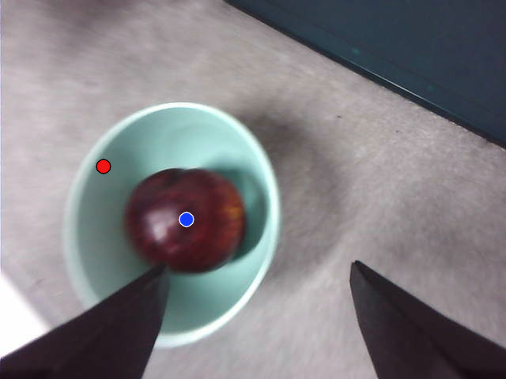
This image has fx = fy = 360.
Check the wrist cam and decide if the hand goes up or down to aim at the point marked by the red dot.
Up.
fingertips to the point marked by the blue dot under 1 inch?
No.
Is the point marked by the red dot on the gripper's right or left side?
Left.
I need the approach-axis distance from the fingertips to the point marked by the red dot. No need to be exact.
~3 inches.
